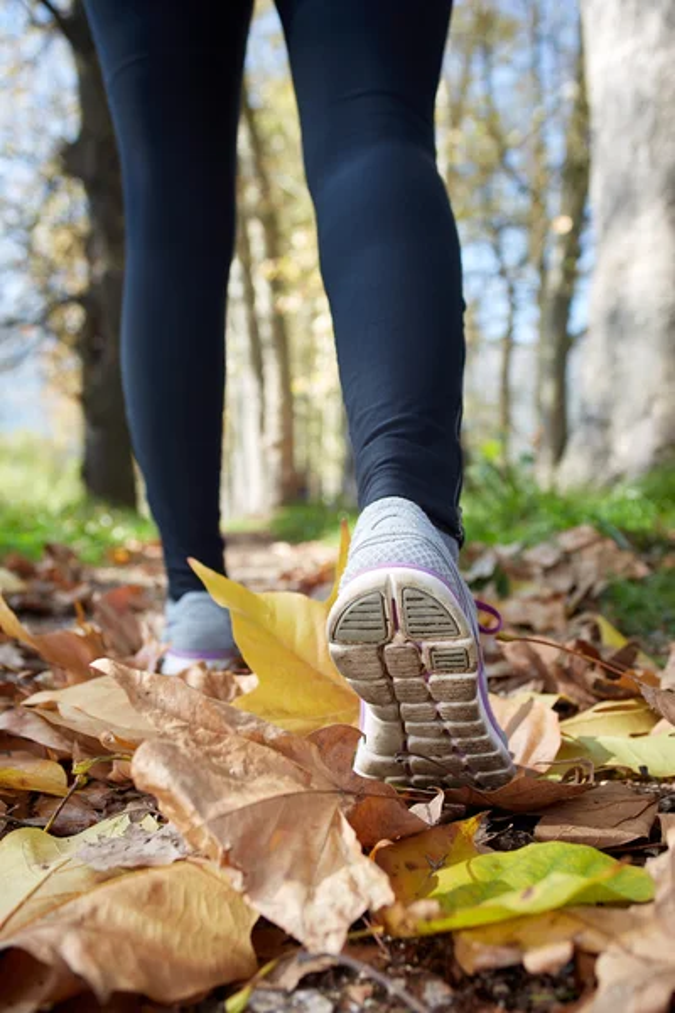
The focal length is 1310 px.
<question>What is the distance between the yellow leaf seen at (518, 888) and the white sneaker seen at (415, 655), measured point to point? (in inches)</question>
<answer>approx. 6.6 inches</answer>
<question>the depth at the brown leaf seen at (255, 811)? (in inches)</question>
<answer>approx. 27.5 inches</answer>
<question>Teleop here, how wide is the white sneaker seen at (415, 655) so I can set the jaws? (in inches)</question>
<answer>approx. 3.4 inches</answer>
